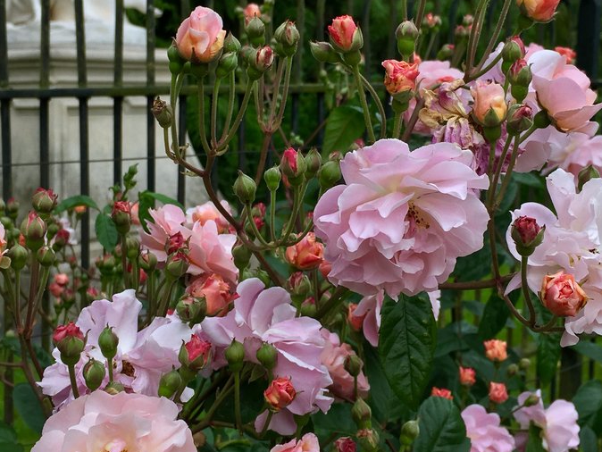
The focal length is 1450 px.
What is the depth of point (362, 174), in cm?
69.0
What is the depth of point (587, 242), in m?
0.706
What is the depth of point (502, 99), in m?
0.720
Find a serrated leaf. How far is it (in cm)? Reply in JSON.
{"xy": [407, 347], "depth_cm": 72.9}
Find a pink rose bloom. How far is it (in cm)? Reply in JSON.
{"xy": [592, 250], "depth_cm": 70.8}
